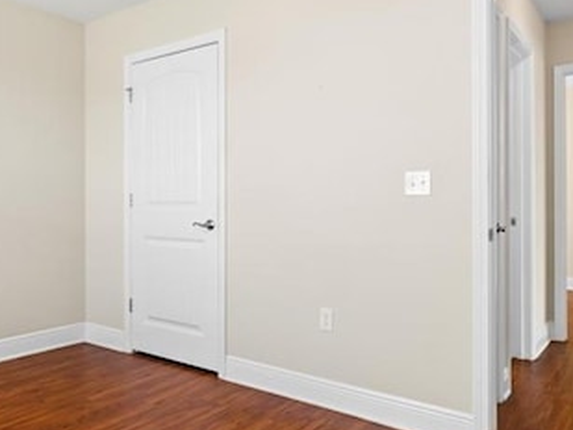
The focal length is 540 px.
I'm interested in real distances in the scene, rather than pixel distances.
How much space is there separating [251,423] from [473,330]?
1.15 meters

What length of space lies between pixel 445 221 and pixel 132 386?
1998mm

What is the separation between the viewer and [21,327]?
3643 millimetres

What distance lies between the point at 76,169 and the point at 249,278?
1783mm

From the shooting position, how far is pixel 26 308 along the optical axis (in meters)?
3.68

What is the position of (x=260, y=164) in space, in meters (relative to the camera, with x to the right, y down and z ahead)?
(-0.18, -0.31, 3.32)

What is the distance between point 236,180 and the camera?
3.40 metres

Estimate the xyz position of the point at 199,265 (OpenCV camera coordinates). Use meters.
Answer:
(-0.60, 0.34, 3.60)

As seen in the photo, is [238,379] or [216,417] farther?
[238,379]

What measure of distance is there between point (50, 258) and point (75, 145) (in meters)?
0.93

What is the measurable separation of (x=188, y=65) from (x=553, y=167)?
3.13m

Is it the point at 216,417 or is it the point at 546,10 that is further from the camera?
the point at 546,10

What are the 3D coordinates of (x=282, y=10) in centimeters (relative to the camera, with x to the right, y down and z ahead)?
(-4, -122, 322)

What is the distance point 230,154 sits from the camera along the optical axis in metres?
3.43

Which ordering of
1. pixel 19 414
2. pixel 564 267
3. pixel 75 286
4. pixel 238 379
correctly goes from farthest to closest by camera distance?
1. pixel 564 267
2. pixel 75 286
3. pixel 238 379
4. pixel 19 414

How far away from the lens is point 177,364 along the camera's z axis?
3.69 m

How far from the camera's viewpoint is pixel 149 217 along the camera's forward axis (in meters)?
3.84

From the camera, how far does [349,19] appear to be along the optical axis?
3015mm

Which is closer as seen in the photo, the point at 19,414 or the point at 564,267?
the point at 19,414

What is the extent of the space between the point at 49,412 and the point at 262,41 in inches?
97.0

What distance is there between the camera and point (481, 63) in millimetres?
2673

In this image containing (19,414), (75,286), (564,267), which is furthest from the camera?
(564,267)

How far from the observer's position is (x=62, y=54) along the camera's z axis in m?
3.93
